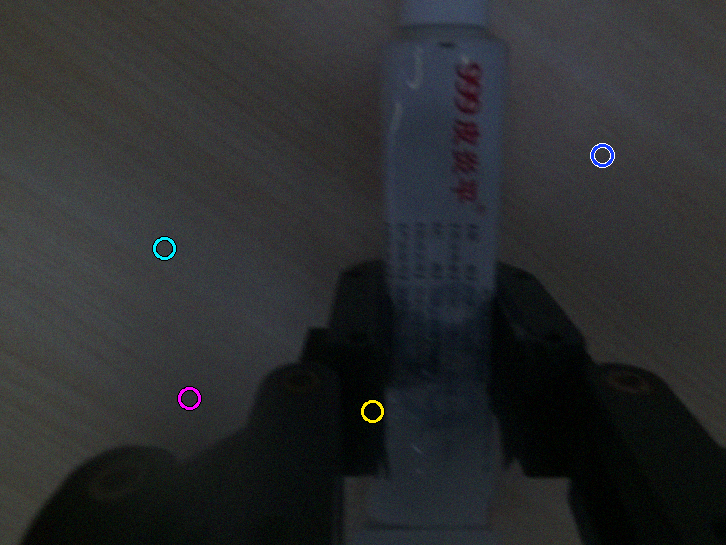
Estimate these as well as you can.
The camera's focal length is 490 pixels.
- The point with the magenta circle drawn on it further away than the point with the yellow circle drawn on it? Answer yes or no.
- yes
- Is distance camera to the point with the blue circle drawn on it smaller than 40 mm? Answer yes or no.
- no
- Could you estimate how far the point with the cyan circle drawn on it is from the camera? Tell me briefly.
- Maybe 106 mm.
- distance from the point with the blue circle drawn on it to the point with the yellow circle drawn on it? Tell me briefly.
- Somewhere around 66 mm.
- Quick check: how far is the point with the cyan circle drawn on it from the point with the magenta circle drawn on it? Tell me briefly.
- Roughly 36 mm in a straight line.
